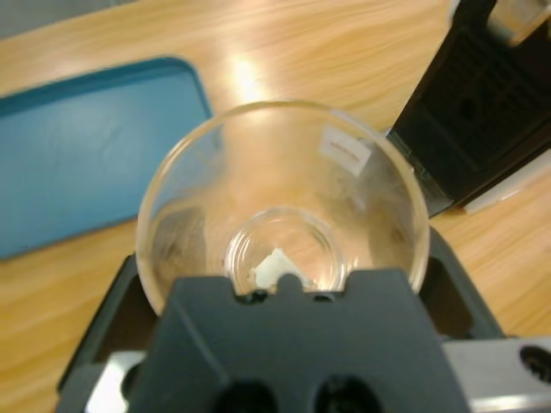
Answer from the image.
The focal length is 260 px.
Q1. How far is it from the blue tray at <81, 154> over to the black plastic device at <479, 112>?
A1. Around 309 mm

